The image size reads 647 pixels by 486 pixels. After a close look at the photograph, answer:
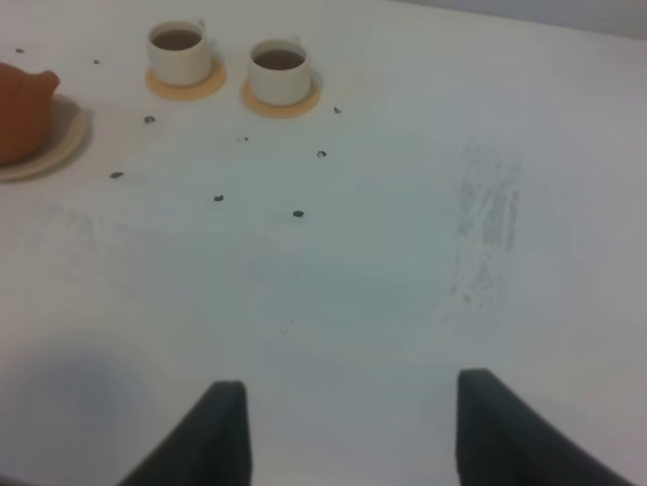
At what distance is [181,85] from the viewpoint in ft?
1.849

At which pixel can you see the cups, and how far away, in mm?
(180,52), 537 mm

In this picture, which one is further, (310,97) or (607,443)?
(310,97)

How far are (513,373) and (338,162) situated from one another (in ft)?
0.738

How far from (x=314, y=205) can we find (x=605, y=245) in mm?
221

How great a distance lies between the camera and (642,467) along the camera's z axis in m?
0.351

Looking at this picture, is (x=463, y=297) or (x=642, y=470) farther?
(x=463, y=297)

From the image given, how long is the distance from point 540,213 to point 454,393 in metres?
0.179

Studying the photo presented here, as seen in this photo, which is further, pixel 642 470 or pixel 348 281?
pixel 348 281

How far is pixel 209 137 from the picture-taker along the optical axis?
535 mm

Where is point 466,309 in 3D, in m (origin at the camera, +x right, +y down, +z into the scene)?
(0.098, 0.046, 0.421)

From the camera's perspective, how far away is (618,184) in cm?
50.4

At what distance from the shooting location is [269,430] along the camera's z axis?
36.1 cm

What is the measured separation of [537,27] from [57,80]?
482 mm

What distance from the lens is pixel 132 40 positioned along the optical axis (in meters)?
0.632

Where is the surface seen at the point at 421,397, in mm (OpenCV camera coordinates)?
(60, 95, 377)

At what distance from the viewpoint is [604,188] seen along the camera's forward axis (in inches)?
19.73

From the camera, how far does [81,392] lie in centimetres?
37.5
